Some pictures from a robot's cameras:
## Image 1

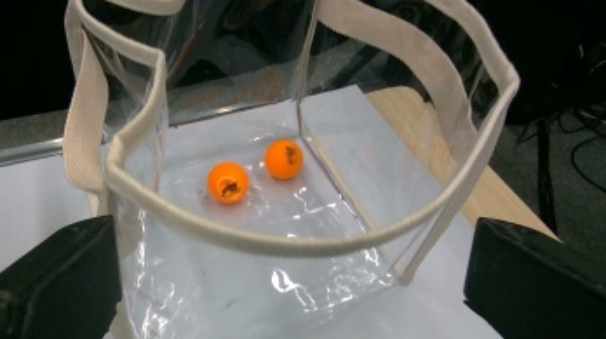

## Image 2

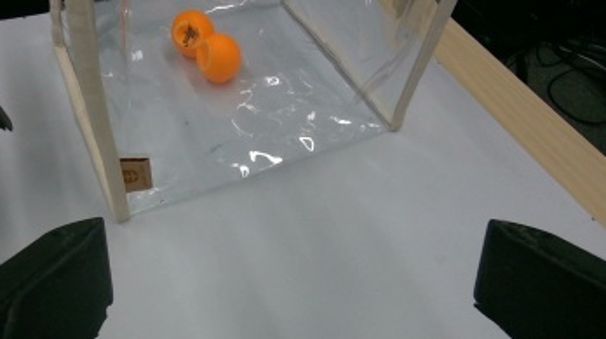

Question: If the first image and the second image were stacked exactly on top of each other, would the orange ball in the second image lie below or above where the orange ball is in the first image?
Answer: above

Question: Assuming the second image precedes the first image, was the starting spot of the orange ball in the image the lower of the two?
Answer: no

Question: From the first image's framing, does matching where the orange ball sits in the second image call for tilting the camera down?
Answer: yes

